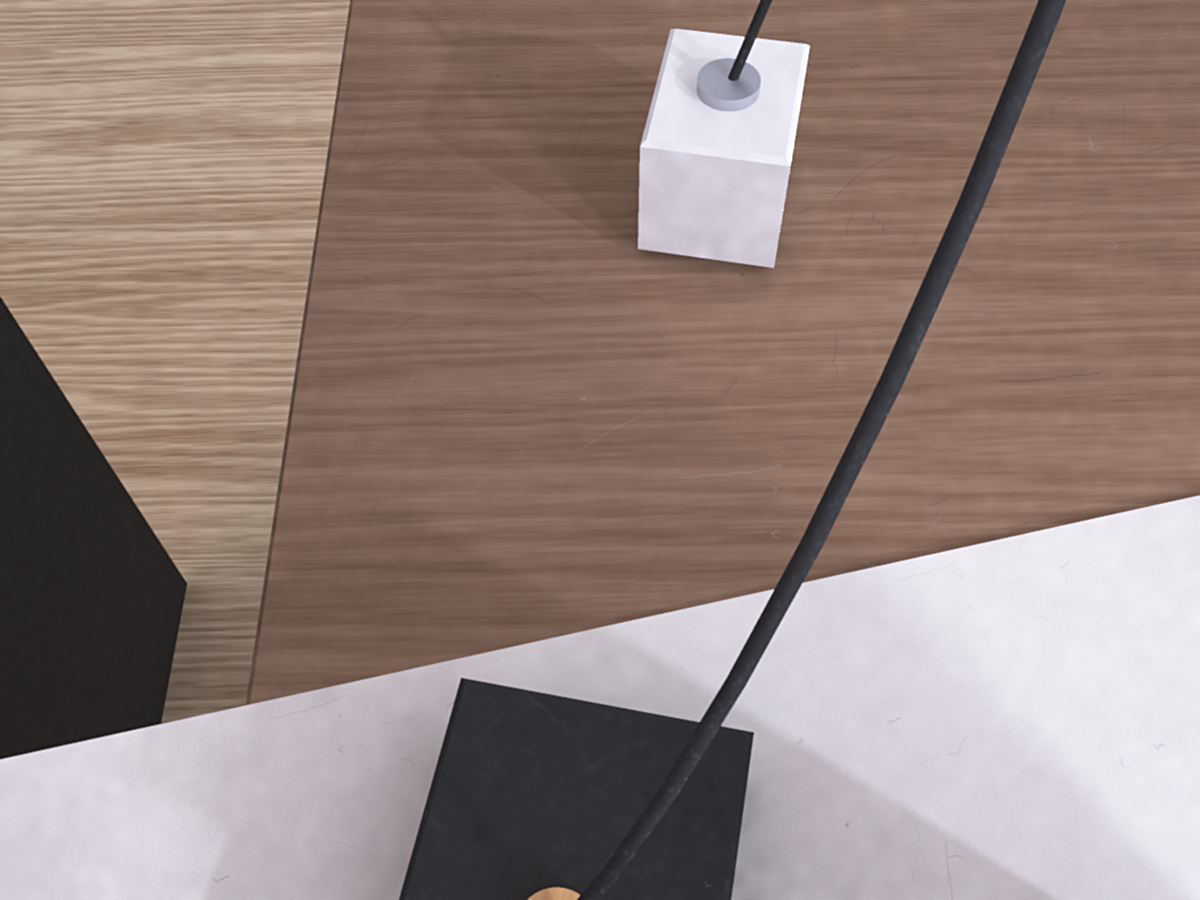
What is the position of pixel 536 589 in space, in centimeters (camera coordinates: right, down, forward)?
(-2.1, 4.6, 39.7)

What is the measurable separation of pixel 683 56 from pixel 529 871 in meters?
0.295

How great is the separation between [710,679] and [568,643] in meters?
0.046

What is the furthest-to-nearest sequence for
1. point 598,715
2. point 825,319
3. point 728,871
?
point 825,319 → point 598,715 → point 728,871

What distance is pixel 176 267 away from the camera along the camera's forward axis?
1551 millimetres

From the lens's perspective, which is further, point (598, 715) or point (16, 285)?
point (16, 285)

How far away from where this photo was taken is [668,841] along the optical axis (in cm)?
31.4

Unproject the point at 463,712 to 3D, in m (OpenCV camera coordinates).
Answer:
(-0.038, 0.072, 0.334)

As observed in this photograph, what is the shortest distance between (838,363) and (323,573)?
7.81 inches

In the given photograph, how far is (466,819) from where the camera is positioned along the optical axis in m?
0.318

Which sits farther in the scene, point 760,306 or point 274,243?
point 274,243

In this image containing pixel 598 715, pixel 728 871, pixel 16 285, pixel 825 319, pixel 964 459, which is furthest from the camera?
pixel 16 285

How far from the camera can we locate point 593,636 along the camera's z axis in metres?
0.384

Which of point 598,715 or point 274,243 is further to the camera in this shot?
point 274,243

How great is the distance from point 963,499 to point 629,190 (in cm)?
18.6

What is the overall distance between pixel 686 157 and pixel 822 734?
0.664 feet

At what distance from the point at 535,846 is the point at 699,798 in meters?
0.045

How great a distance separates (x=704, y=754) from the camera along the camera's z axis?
0.326m

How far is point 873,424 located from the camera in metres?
0.202

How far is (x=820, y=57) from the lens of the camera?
539 mm

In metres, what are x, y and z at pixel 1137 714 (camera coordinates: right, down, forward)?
(0.163, 0.080, 0.368)

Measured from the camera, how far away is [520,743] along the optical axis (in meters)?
0.329

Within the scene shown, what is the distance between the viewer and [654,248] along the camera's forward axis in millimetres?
470
